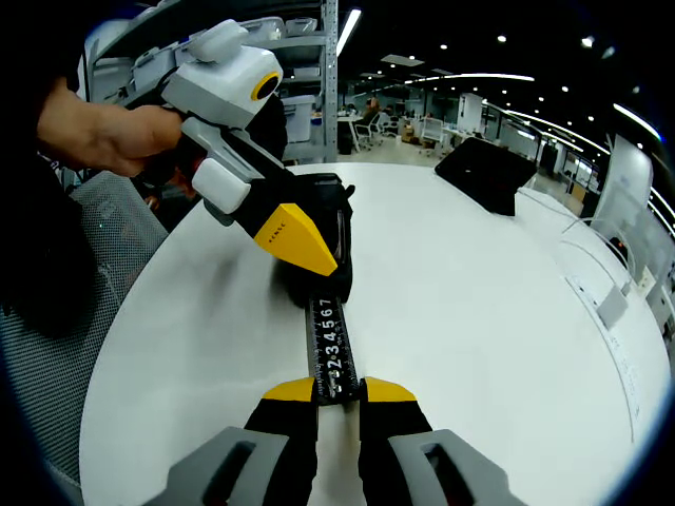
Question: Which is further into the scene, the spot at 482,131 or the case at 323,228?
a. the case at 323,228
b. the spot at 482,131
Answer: b. the spot at 482,131

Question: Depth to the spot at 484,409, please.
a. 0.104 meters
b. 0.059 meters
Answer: a. 0.104 meters

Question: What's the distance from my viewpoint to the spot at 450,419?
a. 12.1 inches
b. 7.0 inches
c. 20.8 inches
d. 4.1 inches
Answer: d. 4.1 inches

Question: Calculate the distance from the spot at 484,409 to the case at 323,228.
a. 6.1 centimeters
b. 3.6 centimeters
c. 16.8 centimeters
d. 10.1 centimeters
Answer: c. 16.8 centimeters

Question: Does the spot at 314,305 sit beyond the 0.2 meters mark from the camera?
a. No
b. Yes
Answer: a. No

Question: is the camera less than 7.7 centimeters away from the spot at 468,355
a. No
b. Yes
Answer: a. No

